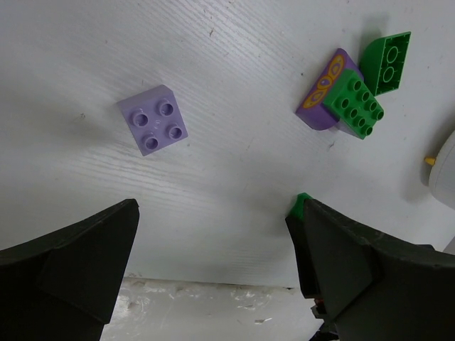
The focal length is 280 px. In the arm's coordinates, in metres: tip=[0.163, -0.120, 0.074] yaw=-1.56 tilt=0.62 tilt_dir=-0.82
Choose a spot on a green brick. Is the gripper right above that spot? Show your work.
Green brick: at (350, 99)
Going straight down, the gripper lands at: (178, 158)
Gap right in the picture ≈ 0.134 m
Gap up in the picture ≈ 0.033 m
Picture right, in the arm's axes = (cos(yaw), sin(yaw)) = (cos(-1.56), sin(-1.56)) = (0.011, -1.000)
Picture up, in the arm's axes = (-sin(yaw), cos(yaw)) = (1.000, 0.011)
Move = gap right × picture right + gap up × picture up = 0.134 × (0.011, -1.000) + 0.033 × (1.000, 0.011) = (0.034, -0.134) m
Target = tip + move = (0.163, -0.120) + (0.034, -0.134) = (0.197, -0.254) m
Length of the move = √(0.034² + (-0.134)²) = 0.138 m
Lined up (within 0.02 m)? 0.138 ≥ 0.02, so no
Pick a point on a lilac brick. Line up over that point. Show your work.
Lilac brick: at (152, 115)
Going straight down, the gripper lands at: (178, 158)
Gap right in the picture ≈ -0.019 m
Gap up in the picture ≈ 0.039 m
Picture right, in the arm's axes = (cos(yaw), sin(yaw)) = (cos(-1.56), sin(-1.56)) = (0.011, -1.000)
Picture up, in the arm's axes = (-sin(yaw), cos(yaw)) = (1.000, 0.011)
Move = gap right × picture right + gap up × picture up = -0.019 × (0.011, -1.000) + 0.039 × (1.000, 0.011) = (0.039, 0.019) m
Target = tip + move = (0.163, -0.120) + (0.039, 0.019) = (0.202, -0.101) m
Length of the move = √(0.039² + 0.019²) = 0.043 m
Lined up before moving (within 0.02 m)? 0.043 ≥ 0.02, so no
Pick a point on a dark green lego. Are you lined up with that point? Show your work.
Dark green lego: at (296, 212)
Going straight down, the gripper lands at: (178, 158)
Gap right in the picture ≈ 0.119 m
Gap up in the picture ≈ -0.089 m
Picture right, in the arm's axes = (cos(yaw), sin(yaw)) = (cos(-1.56), sin(-1.56)) = (0.011, -1.000)
Picture up, in the arm's axes = (-sin(yaw), cos(yaw)) = (1.000, 0.011)
Move = gap right × picture right + gap up × picture up = 0.119 × (0.011, -1.000) + (-0.089) × (1.000, 0.011) = (-0.088, -0.120) m
Target = tip + move = (0.163, -0.120) + (-0.088, -0.120) = (0.075, -0.240) m
Length of the move = √((-0.088)² + (-0.120)²) = 0.149 m
Lined up (within 0.02 m)? 0.149 ≥ 0.02, so no
